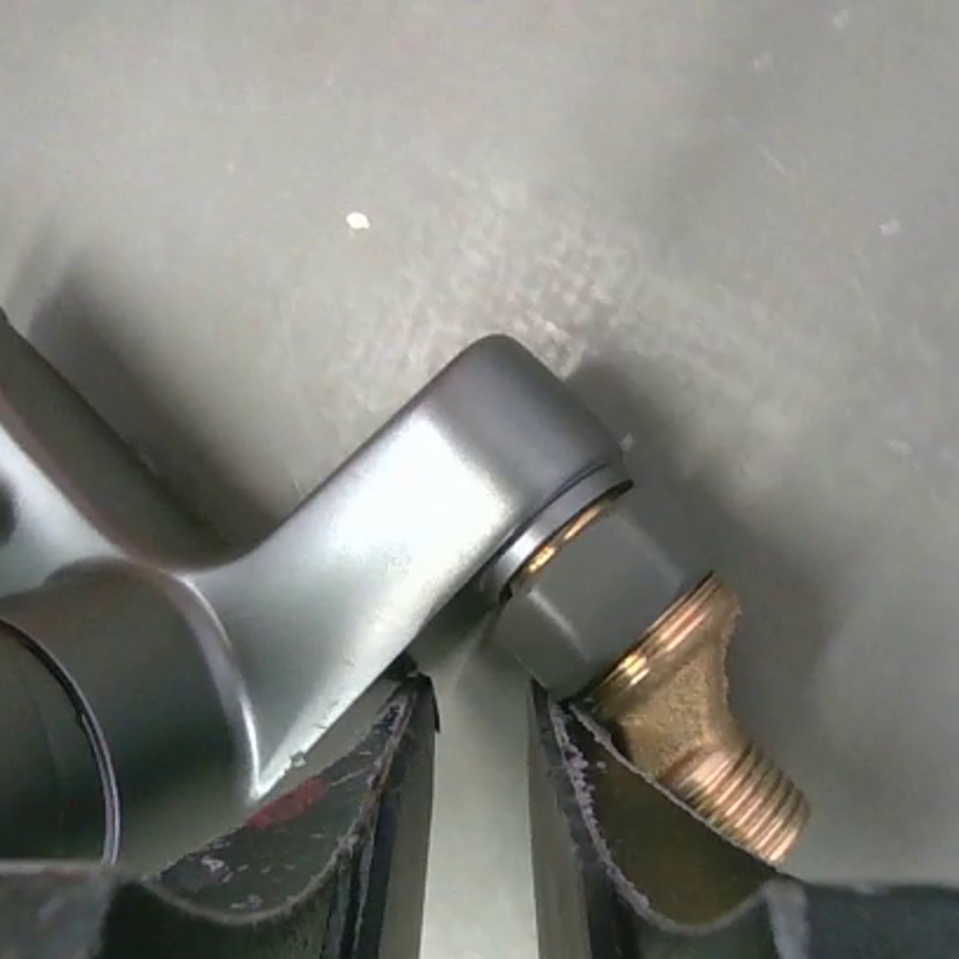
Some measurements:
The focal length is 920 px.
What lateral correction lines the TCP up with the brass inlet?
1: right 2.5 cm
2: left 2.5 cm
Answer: 1
